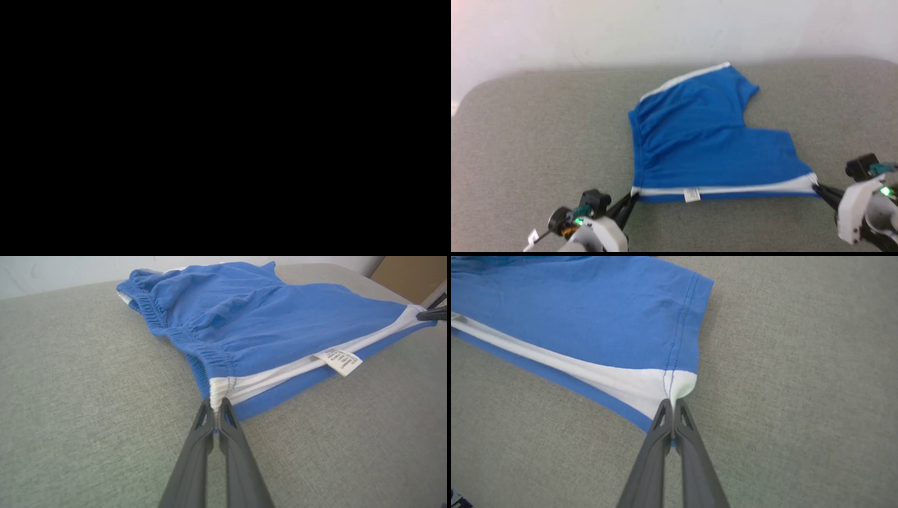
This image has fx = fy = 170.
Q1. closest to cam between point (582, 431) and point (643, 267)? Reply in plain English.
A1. Point (582, 431) is nearer.

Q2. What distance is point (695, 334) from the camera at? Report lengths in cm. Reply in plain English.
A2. Roughly 14.8 centimeters.

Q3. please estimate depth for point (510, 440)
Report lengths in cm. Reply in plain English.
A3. It's 14.8 centimeters away.

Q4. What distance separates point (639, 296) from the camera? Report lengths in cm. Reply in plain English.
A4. 16.2 centimeters, roughly.

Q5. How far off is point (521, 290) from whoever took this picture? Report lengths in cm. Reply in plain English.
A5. It's 18.0 centimeters away.

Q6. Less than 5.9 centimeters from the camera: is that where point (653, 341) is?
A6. No

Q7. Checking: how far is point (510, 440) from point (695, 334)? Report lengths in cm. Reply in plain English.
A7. The distance is about 19.1 centimeters.

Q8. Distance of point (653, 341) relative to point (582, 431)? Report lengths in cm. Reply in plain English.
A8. My estimate is 9.7 centimeters.

